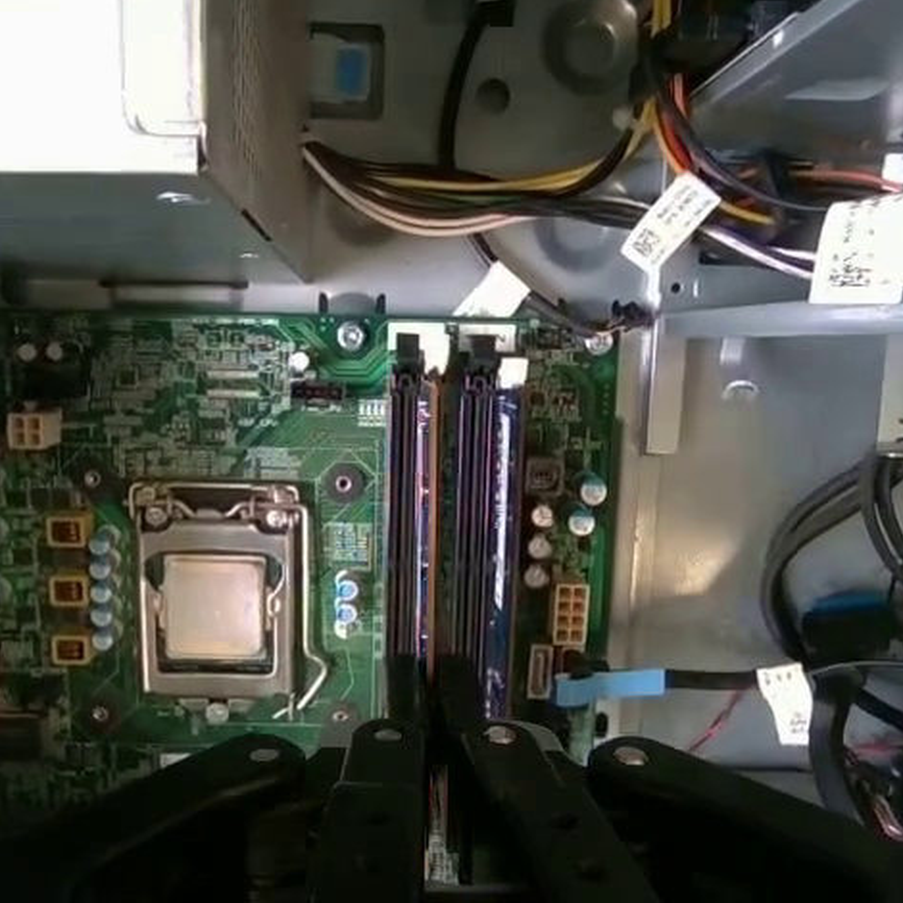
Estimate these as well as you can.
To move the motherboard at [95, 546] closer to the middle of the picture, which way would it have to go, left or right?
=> Right
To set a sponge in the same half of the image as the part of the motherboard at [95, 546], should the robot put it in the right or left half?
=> Left
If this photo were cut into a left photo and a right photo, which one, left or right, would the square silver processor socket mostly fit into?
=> Left
